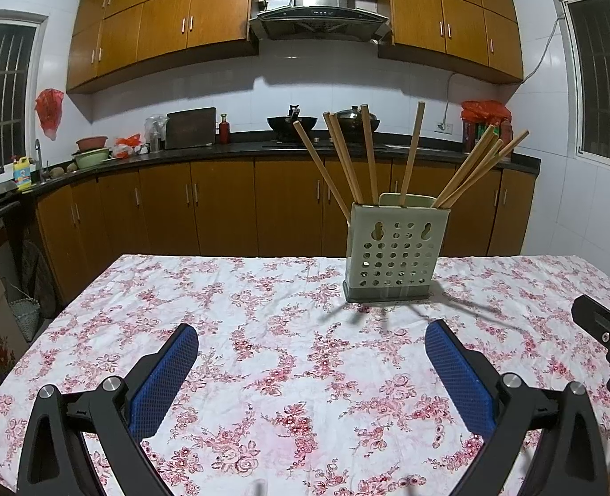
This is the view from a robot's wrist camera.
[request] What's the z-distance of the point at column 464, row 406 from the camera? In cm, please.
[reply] 7.1 centimeters, roughly.
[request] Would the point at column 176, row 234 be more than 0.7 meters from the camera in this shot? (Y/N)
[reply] Y.
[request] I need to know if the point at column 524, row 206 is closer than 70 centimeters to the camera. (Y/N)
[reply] N.
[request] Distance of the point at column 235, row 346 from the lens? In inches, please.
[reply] The point at column 235, row 346 sits about 11.8 inches away.
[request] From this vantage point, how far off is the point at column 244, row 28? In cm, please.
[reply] It's 126.4 centimeters away.
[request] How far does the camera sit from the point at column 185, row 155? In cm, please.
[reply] 141.4 centimeters or so.
